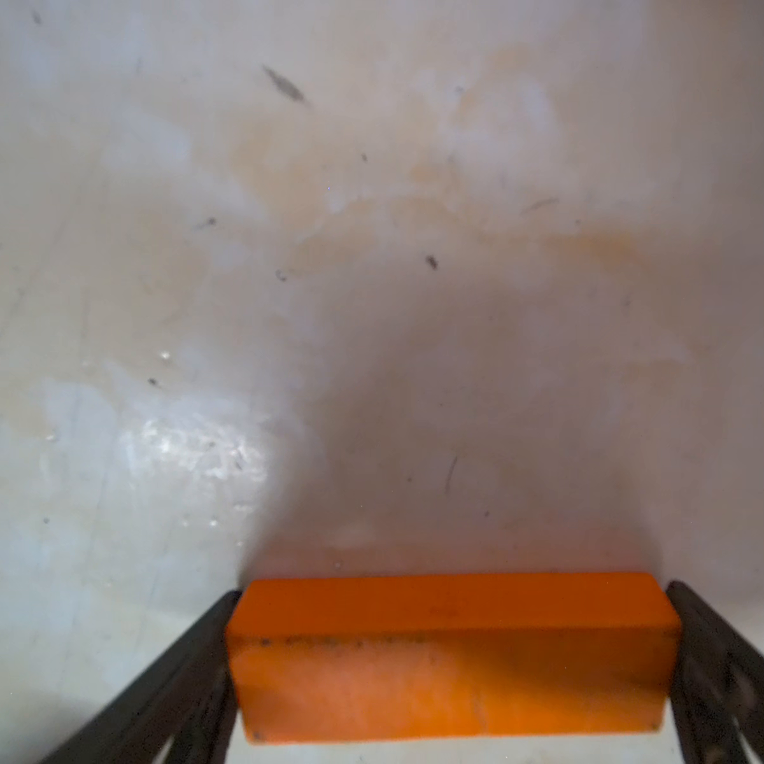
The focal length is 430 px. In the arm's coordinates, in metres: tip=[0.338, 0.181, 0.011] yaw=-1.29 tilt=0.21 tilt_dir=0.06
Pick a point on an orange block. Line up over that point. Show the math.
Orange block: pixel (447, 655)
Where the gripper would land: (438, 623)
Gap right in the image: about 0.001 m
Gap up in the image: about 0.005 m (as if seen from straight overhead; perspective puts the point's pixel below the landing spot)
Image right, in the arm's axes = (cos(yaw), sin(yaw)) = (cos(-1.29), sin(-1.29)) = (0.277, -0.961)
Image up, in the arm's axes = (-sin(yaw), cos(yaw)) = (0.961, 0.277)
Move = gap right * image right + gap up * image up = 0.001 * (0.277, -0.961) + 0.005 * (0.961, 0.277) = (0.005, 0.000) m
New position = tip + move = (0.338, 0.181) + (0.005, 0.000) = (0.343, 0.181) m
Length of the move = sqrt(0.005^2 + 0.000^2) = 0.005 m
Already lined up (within 0.02 m)? 0.005 < 0.02, so yes
